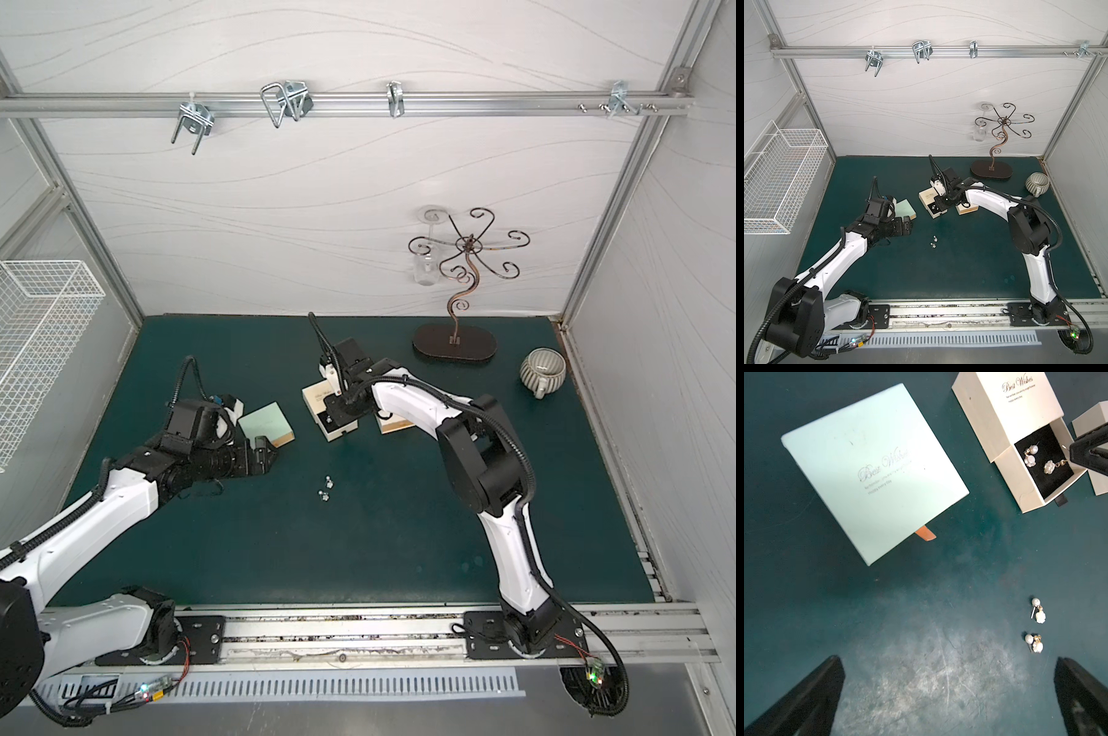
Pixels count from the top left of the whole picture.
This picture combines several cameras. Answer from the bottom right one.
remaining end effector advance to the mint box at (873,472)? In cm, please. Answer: 8.8 centimetres
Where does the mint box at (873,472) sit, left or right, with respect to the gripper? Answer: left
